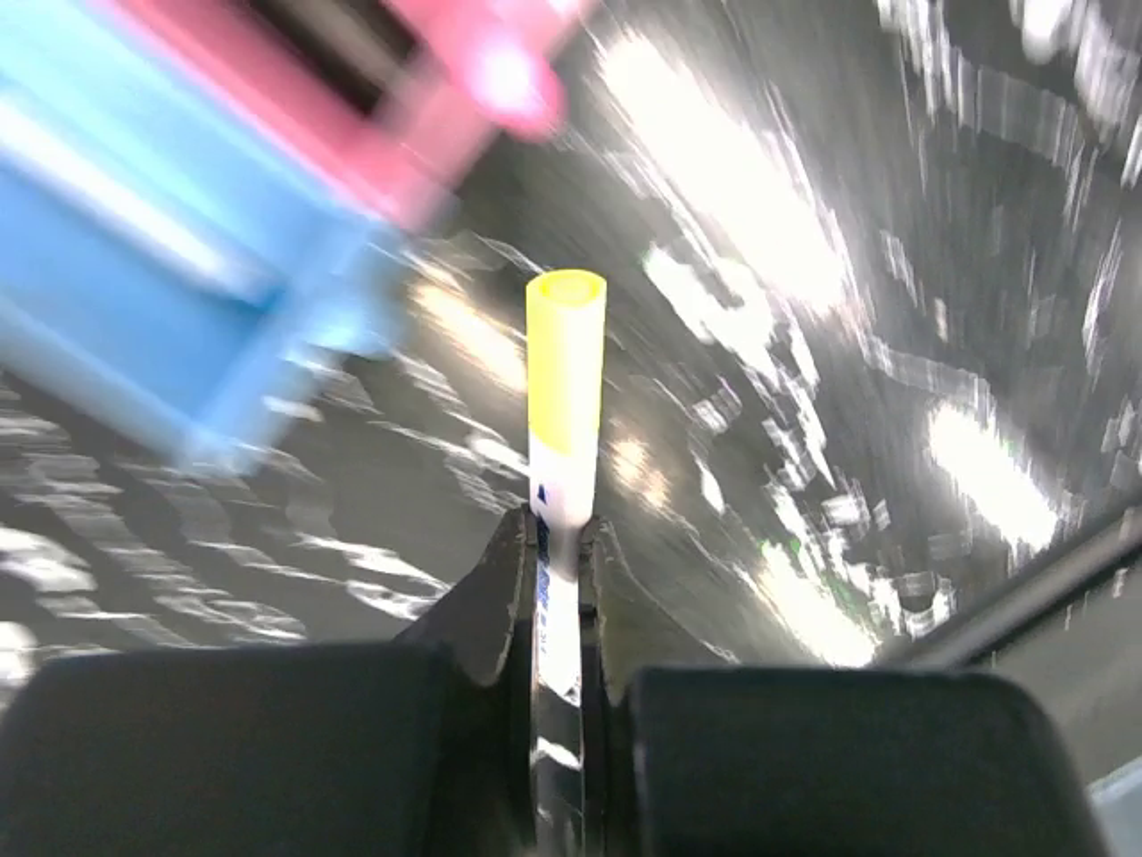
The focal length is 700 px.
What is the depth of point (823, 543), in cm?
27.9
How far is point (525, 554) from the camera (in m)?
0.114
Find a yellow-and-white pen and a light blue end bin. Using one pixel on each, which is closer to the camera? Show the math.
Yellow-and-white pen: at (564, 299), depth ≈ 11.5 cm
Light blue end bin: at (184, 268), depth ≈ 20.6 cm
Comparison: 11.5 < 20.6
Answer: yellow-and-white pen
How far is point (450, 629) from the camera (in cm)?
8.3
